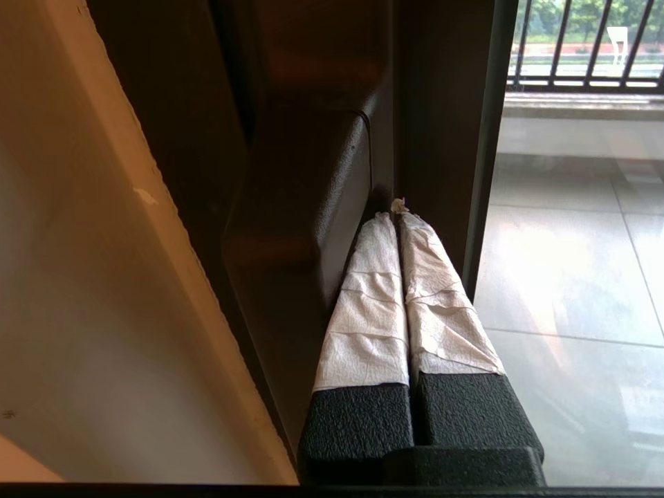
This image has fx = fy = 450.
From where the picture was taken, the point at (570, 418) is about 113.6 cm away.
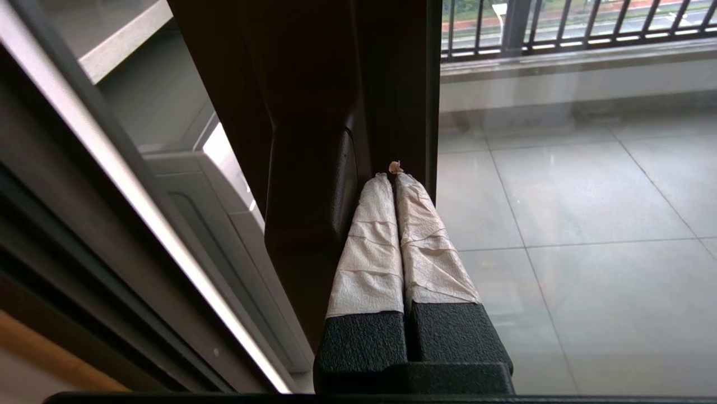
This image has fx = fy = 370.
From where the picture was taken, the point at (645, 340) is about 110.9 cm away.
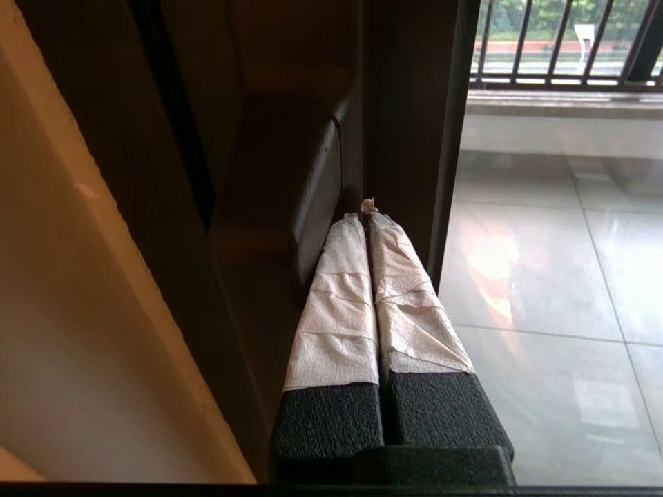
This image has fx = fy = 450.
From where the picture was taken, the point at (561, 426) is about 115.7 cm away.
